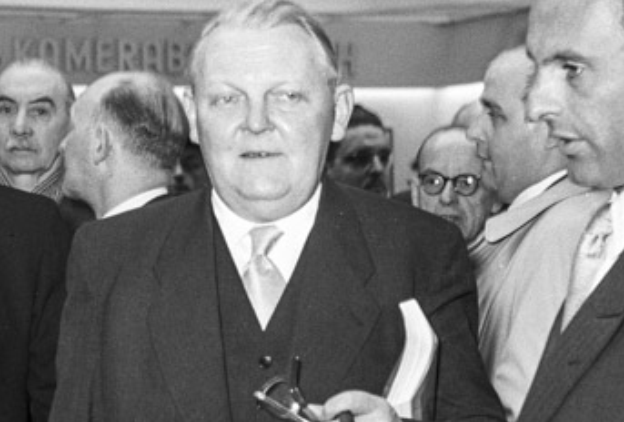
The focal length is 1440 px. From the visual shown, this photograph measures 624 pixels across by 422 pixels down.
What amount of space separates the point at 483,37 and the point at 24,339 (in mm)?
11362

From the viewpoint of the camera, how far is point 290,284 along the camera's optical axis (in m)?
2.33

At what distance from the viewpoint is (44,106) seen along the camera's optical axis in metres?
4.81

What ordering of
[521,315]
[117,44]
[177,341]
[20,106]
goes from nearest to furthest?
1. [177,341]
2. [521,315]
3. [20,106]
4. [117,44]

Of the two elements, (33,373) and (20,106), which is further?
(20,106)

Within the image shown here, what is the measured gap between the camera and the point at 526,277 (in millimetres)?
2821

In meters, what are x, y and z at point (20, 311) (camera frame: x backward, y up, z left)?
(-3.20, -0.23, 0.65)

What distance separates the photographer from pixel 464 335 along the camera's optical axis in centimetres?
234

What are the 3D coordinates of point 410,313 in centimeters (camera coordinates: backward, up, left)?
(-215, -15, -15)

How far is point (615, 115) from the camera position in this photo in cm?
191

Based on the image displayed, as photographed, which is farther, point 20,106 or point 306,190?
point 20,106

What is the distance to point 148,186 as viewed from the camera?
3815 mm

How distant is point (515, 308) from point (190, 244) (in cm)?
76

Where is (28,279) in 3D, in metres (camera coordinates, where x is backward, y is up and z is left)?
(-3.21, -0.15, 0.64)

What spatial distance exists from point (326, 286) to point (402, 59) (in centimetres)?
1235

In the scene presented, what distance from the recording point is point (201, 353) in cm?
226

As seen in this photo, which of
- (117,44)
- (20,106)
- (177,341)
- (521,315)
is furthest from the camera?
(117,44)

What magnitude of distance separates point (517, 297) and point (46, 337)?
42.7 inches

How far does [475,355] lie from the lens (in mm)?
2350

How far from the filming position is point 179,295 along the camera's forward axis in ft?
7.59

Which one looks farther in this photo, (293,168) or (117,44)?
(117,44)

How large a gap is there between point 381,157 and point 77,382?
11.6ft

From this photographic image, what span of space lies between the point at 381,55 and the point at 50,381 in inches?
450
